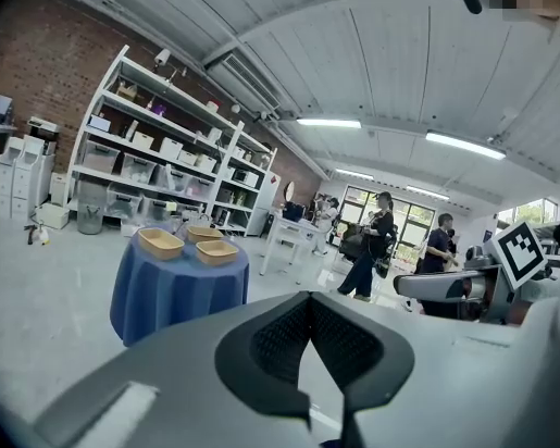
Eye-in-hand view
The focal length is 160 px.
depth check: point x=265, y=163 beyond point x=290, y=281? (Y/N)
Answer: Y
What is the depth value of point x=438, y=121? (Unit: feet)
Answer: 4.5 feet
Depth check: which is nearer the camera, point x=178, y=108 or point x=359, y=85?
Answer: point x=359, y=85
What's the range from the camera to point x=269, y=282? (Unit: feet)
Answer: 6.4 feet
Range to point x=170, y=156? (Unit: feet)
Answer: 6.2 feet
If I drew a straight line from point x=359, y=85 to point x=178, y=108, how long would it be? (Unit: feet)
Answer: 8.8 feet
